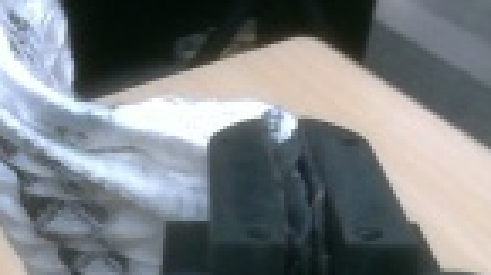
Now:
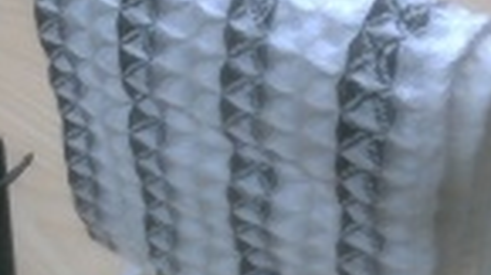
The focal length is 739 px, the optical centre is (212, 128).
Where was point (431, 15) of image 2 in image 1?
out of view
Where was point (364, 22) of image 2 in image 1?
out of view
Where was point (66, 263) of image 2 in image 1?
out of view
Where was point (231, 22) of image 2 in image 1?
out of view
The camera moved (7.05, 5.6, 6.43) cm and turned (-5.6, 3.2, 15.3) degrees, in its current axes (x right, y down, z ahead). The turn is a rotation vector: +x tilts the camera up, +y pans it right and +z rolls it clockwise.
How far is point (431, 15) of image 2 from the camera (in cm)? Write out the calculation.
Match in image 1: out of view, so can't triangulate
Depth ≈ 15.4 cm
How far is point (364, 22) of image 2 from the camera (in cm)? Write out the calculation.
Match in image 1: out of view, so can't triangulate
Depth ≈ 16.0 cm
